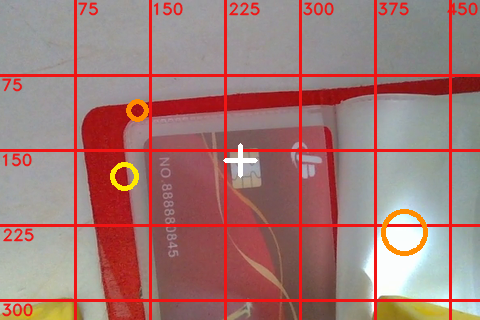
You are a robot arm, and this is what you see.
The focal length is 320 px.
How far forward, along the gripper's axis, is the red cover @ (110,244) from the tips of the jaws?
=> around 0.010 meters
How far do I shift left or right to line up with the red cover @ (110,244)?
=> 0.034 meters to the left
